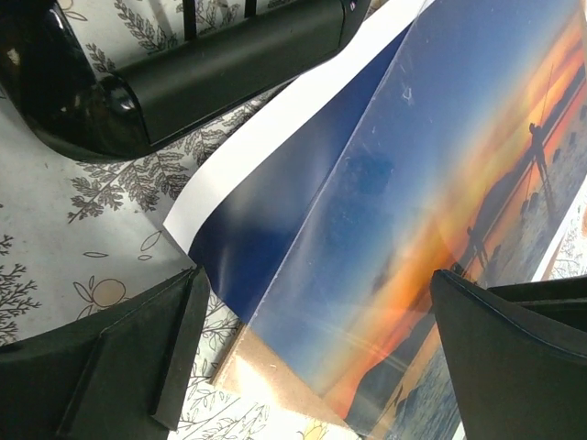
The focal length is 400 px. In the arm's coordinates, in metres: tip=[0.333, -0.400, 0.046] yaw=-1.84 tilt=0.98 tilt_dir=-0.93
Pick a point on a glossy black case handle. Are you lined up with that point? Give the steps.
Glossy black case handle: pixel (104, 119)
Spot straight below the gripper: (274, 260)
Offset right in the image ≈ -0.067 m
Offset up in the image ≈ 0.053 m
Image right, in the arm's axes = (cos(yaw), sin(yaw)) = (cos(-1.84), sin(-1.84)) = (-0.266, -0.964)
Image up, in the arm's axes = (-sin(yaw), cos(yaw)) = (0.964, -0.266)
Move = offset right × image right + offset up × image up = -0.067 × (-0.266, -0.964) + 0.053 × (0.964, -0.266) = (0.069, 0.050) m
Goal = tip + move = (0.333, -0.400) + (0.069, 0.050) = (0.402, -0.350) m
Distance to move = √(0.069² + 0.050²) = 0.085 m
Lined up (within 0.02 m)? 0.085 ≥ 0.02, so no
